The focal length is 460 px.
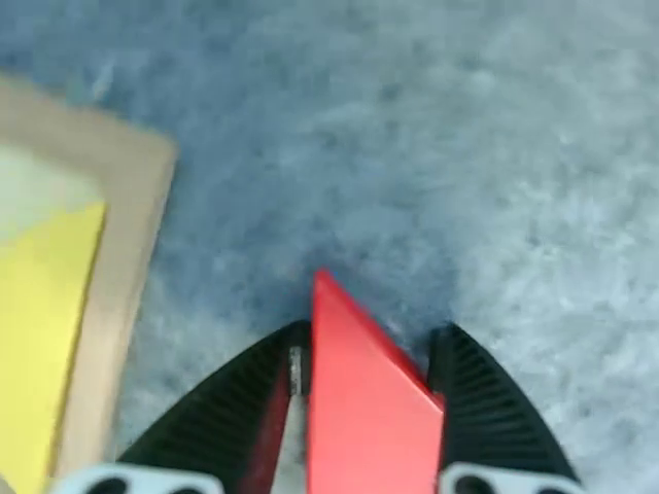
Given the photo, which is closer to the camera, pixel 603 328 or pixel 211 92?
pixel 211 92

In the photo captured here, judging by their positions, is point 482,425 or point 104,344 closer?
point 482,425

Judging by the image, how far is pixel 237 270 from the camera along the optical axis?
4.43 inches

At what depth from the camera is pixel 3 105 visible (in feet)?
0.294

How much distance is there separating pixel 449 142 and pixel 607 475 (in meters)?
0.111

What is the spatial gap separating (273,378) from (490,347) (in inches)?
2.25

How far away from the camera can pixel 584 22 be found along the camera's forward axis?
0.090 m

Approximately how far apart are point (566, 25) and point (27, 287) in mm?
126

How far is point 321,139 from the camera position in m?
0.100

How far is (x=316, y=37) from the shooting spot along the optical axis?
0.302ft

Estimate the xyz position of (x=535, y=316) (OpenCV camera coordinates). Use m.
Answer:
(0.048, 0.017, 0.116)

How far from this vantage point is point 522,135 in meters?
0.099

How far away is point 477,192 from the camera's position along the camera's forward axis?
0.104 metres

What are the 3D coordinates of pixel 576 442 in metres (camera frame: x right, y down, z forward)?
(0.066, 0.055, 0.132)

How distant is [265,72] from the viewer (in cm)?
9.5

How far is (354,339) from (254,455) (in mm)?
35

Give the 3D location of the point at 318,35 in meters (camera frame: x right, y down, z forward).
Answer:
(-0.005, -0.042, 0.092)

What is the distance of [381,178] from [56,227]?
7.0cm

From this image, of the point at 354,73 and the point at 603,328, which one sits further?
the point at 603,328

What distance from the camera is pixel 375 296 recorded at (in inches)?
4.52
